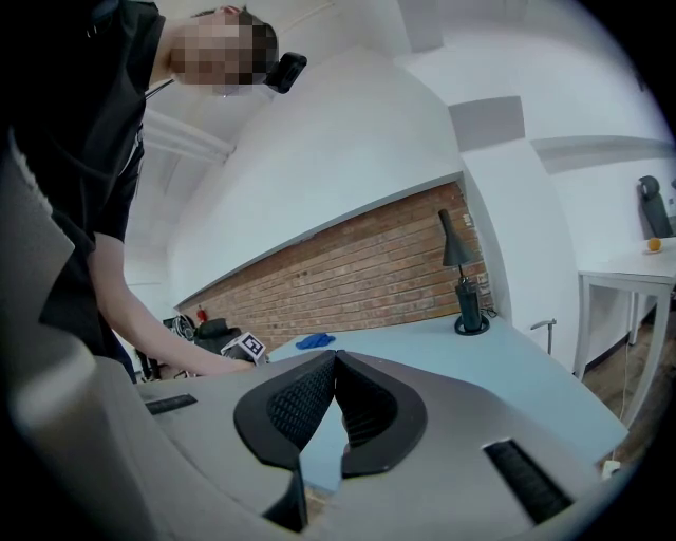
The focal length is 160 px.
> Camera-to-spot at (246, 290) range? Use millimetres. Answer in a sentence.
The spot at (246, 290) has a depth from the camera of 1423 millimeters.
> depth check: the spot at (288, 147) vs the spot at (426, 287), which is farther
Answer in a sentence.
Ranking the spot at (288, 147) and the spot at (426, 287) by depth, the farther comes out as the spot at (288, 147).
> Which has the lower depth value, the spot at (452, 350) or the spot at (239, 249)? Answer in a sentence.
Out of the spot at (452, 350) and the spot at (239, 249), closest to the camera is the spot at (452, 350).
> Is the spot at (274, 208) more in the foreground than the spot at (476, 256)?
no
